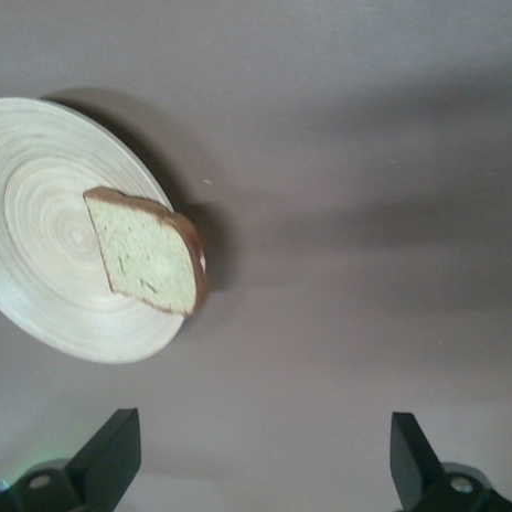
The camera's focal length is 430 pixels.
Looking at this image, is the bread placed to the right or the left of the plate at [21, 159]? -> right
Tell me whether the plate at [21, 159] needs to go down or up in the image to reach the bread. -> down
Would the fingertips stop short of being level with the bread if the gripper moved 0.1 meters the way it points? (yes/no) -> yes
